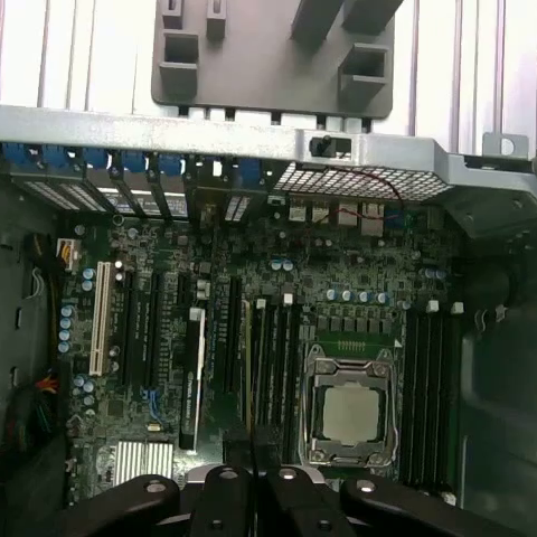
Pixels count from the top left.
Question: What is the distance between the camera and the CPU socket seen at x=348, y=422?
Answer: around 13.5 inches

